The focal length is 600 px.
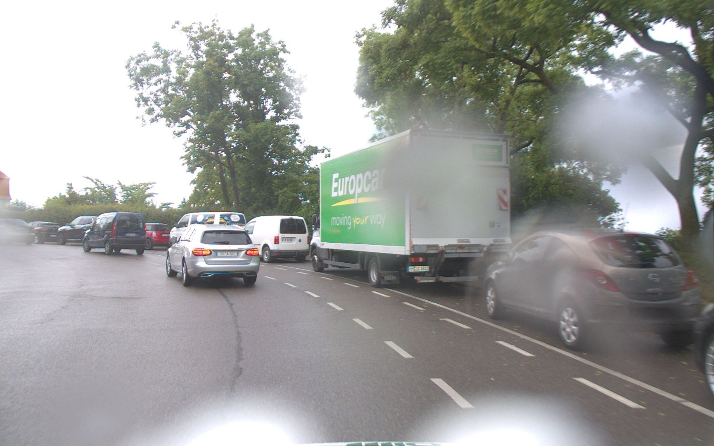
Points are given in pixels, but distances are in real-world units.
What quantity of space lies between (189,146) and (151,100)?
3.51m

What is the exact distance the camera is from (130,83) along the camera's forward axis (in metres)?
35.5

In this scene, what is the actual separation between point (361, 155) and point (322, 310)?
5.34 meters

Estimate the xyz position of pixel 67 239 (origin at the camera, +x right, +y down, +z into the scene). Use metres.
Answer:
(-18.35, 1.16, 37.33)

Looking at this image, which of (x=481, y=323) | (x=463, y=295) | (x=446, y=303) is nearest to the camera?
(x=481, y=323)

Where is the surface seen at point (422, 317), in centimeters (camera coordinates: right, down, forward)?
(100, 158, 1011)

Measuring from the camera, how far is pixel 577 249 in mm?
7666

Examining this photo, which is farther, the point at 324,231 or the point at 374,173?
the point at 324,231

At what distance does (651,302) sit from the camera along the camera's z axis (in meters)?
6.76

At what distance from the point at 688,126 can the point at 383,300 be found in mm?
9504

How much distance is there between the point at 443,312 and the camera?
420 inches

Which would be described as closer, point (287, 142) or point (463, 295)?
point (463, 295)

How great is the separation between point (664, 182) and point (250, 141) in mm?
21370

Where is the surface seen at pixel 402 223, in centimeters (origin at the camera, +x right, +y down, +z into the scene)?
(86, 8, 1305)

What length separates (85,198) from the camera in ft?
154

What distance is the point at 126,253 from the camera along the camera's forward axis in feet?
90.6

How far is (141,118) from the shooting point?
37.6m

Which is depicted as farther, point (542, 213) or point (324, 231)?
point (324, 231)

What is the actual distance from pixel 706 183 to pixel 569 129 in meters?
6.54

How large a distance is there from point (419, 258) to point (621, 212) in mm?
8567

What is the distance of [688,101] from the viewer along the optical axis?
51.0 ft

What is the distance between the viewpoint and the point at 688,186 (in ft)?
49.8

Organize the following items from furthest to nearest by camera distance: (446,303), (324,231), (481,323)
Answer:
(324,231) > (446,303) > (481,323)
